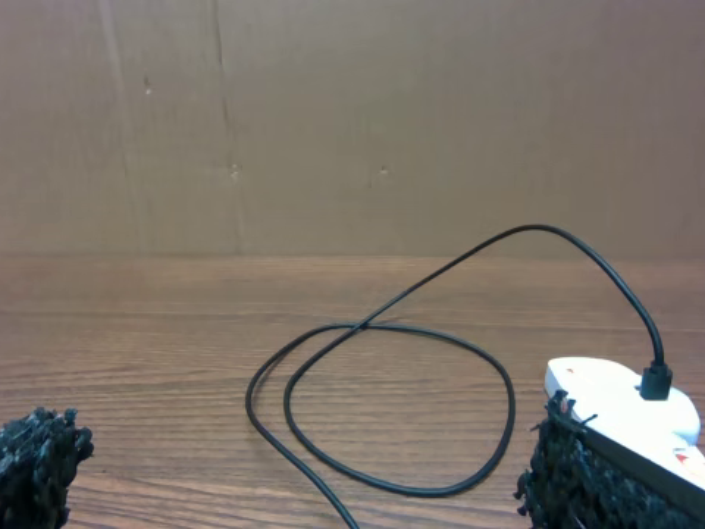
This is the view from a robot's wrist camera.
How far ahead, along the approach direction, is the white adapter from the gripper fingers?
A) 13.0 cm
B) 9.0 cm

A

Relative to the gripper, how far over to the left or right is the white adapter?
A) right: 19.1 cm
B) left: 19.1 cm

A

